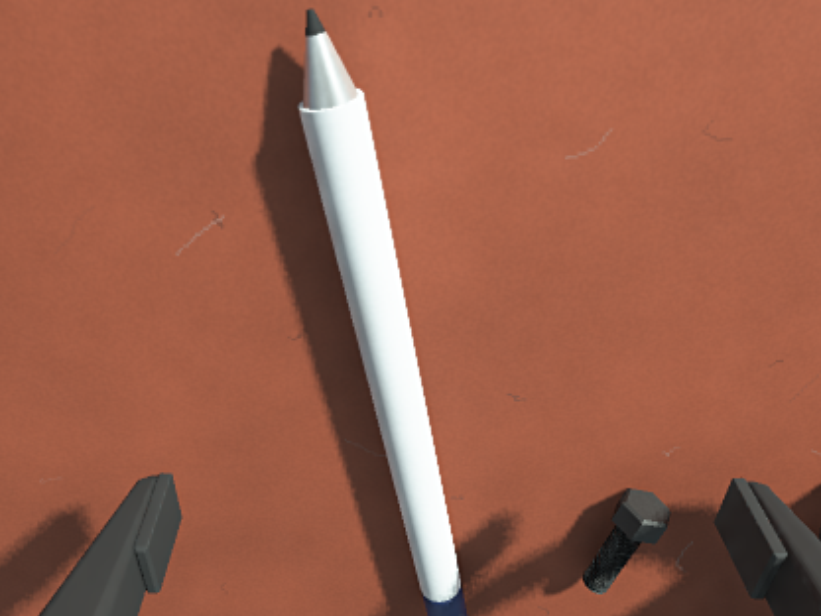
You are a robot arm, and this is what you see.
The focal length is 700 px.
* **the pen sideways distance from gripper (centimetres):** 1 to the left
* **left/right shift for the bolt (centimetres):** 4 to the right
